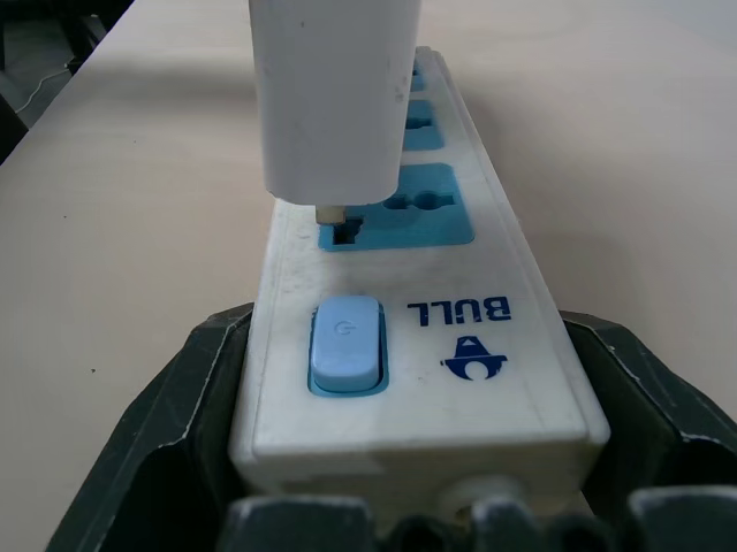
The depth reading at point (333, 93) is 0.063 m.
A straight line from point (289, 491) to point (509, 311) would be 0.044 m long.
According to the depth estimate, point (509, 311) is 0.075 m from the camera.
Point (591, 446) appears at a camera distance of 0.062 m.
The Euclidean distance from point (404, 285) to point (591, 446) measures 0.037 m.
